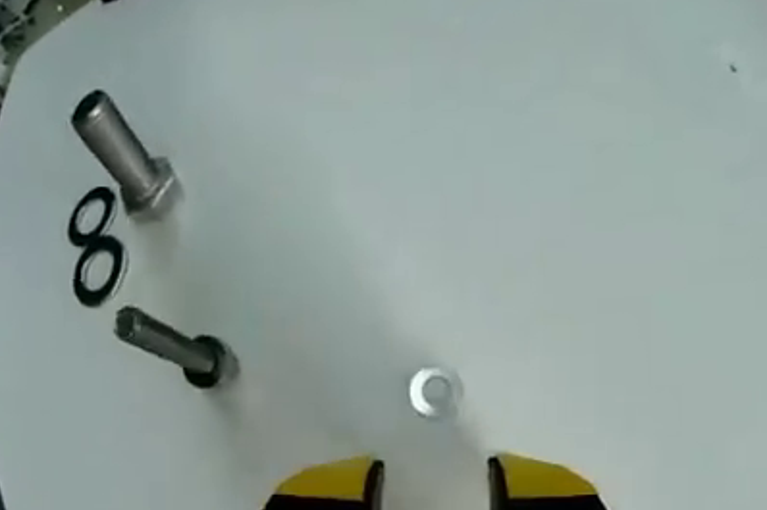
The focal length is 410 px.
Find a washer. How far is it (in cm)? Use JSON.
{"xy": [434, 391], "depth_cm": 14.0}
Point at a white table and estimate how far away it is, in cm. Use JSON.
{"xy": [582, 106], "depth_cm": 19.7}
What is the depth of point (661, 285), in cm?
15.9
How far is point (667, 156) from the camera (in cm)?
18.8
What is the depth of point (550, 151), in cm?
18.3
